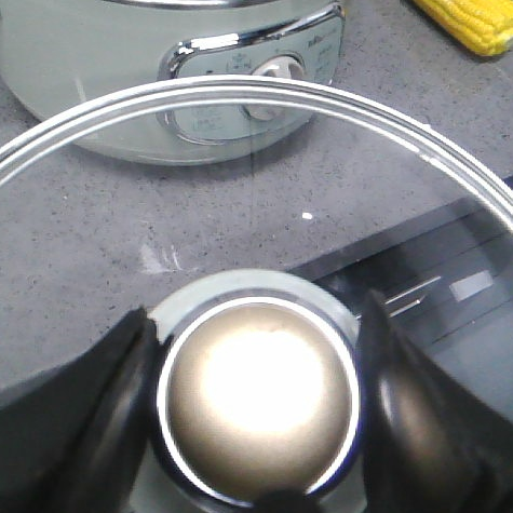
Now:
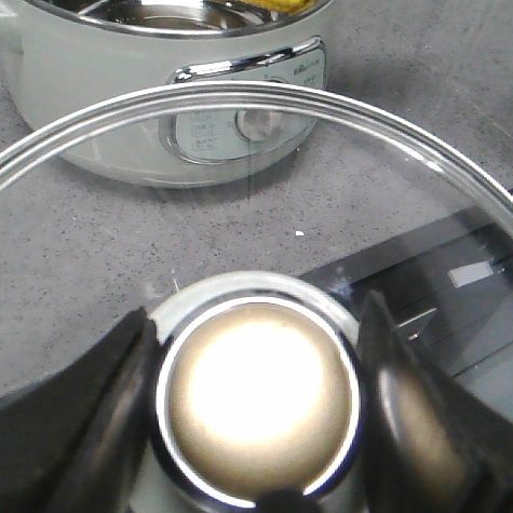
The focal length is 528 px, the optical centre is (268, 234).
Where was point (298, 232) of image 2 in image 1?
[306, 214]
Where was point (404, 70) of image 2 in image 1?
[424, 27]
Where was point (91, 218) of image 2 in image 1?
[84, 198]
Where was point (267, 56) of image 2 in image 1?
[278, 28]
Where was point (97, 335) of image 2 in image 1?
[93, 330]
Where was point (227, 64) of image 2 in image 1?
[233, 37]
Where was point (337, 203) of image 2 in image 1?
[348, 181]
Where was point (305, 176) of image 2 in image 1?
[314, 150]
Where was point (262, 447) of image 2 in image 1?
moved
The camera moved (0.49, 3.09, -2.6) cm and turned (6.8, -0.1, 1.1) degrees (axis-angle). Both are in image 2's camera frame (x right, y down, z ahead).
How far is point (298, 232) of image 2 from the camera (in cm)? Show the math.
Same point in image 1: (306, 214)
Lens distortion: small
Without the rotation = (306, 214) rotated by (-6.8, 0.1, -1.1) degrees = (307, 276)
Parallax in y = 276 - 232 = 44 px
Pixels from centre = 276 - 234 = 42 px
Depth = (focal length * move down - pixels from centre * move ahead) / parallax = (528 * 3.09 - 42 * (-2.6)) / 44 = (1631.52 - (-109.2)) / 44 = 1740.72 / 44 = 39.6 cm
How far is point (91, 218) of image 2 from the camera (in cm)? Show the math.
Same point in image 1: (84, 198)
Lens distortion: small
Without the rotation = (84, 198) rotated by (-6.8, 0.1, -1.1) degrees = (85, 264)
Parallax in y = 264 - 218 = 46 px
Pixels from centre = 264 - 234 = 30 px
Depth = (focal length * move down - pixels from centre * move ahead) / parallax = (528 * 3.09 - 30 * (-2.6)) / 46 = (1631.52 - (-78)) / 46 = 1709.52 / 46 = 37.2 cm
